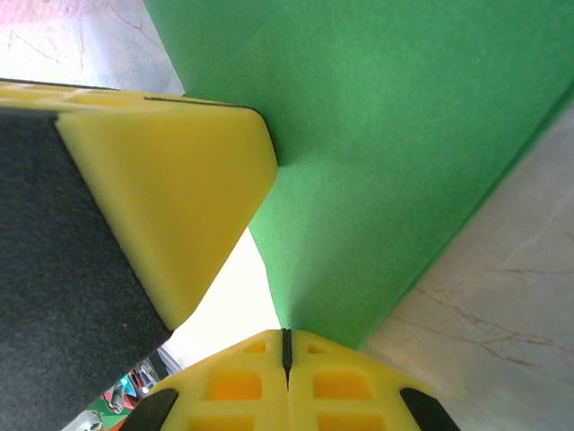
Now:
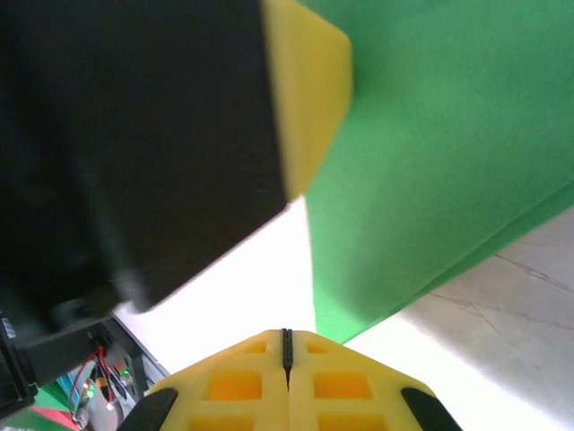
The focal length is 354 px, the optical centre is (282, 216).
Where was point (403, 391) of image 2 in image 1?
on the gripper
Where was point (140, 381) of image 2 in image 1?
[159, 368]
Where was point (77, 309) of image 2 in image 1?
moved
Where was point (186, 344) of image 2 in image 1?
[178, 336]
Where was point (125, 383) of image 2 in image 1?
[145, 371]
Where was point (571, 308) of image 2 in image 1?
[432, 312]
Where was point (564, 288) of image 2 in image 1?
[421, 292]
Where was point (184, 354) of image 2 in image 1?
[179, 345]
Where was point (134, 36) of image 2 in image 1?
out of view
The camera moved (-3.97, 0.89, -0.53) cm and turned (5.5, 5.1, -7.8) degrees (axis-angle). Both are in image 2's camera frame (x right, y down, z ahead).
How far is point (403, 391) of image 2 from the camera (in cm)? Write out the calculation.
Same point in image 1: it moves with the camera, so can't triangulate
Depth ~ 6.2 cm
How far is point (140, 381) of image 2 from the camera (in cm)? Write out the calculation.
Same point in image 1: (159, 368)
Lens distortion: small
With the camera's turn undone = (159, 368) rotated by (-5.5, -5.1, 7.8) degrees = (92, 395)
Disparity in x = 92 - 140 = -48 px
Pixels from centre = 92 - 282 = -190 px
Depth = (focal length * move right - pixels from centre * move ahead) / disparity = (354 * (-3.97) - (-190) * (-0.53)) / (-48) = (-1405.38 - 100.7) / (-48) = -1506.08 / (-48) = 31.4 cm
